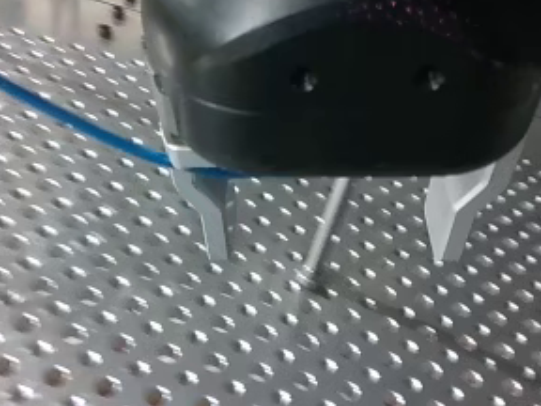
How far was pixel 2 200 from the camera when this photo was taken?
11.19 inches

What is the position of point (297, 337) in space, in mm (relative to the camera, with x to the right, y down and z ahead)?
(13, 62, 263)

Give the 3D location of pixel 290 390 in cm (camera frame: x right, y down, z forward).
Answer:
(0.8, 8.0, 24.3)

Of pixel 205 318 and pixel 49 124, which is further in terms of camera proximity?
pixel 49 124

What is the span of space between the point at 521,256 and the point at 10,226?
279mm

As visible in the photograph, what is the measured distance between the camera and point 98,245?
277mm

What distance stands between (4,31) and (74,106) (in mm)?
87

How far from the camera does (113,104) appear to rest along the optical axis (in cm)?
35.6

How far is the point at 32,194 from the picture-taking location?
0.953ft

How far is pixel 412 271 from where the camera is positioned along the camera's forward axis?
1.009ft

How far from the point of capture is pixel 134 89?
37.3 centimetres

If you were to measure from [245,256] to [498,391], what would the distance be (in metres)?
0.138

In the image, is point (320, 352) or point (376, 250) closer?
point (320, 352)

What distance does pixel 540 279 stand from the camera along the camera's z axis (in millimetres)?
324

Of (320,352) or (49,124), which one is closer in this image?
(320,352)

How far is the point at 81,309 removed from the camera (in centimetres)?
25.0

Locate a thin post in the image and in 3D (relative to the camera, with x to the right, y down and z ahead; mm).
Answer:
(324, 230), at (25, 13, 264)

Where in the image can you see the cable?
(27, 100)

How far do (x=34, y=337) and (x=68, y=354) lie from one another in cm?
1.6
